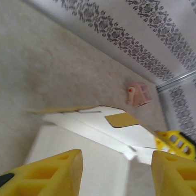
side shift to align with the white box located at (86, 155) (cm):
6.9 to the left
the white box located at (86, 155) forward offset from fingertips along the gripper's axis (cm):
19.7
